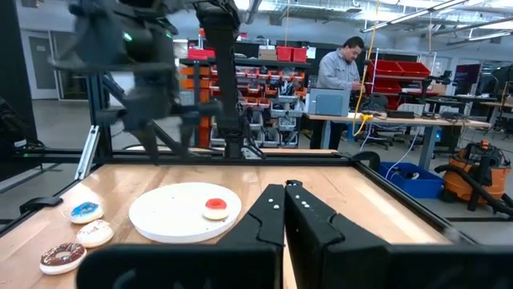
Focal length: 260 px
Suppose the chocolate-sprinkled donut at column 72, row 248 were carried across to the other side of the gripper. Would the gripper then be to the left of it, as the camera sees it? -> yes
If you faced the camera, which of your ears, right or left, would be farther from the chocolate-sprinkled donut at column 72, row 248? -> left
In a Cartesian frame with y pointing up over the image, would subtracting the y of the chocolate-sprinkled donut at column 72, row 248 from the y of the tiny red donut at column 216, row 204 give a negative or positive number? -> positive
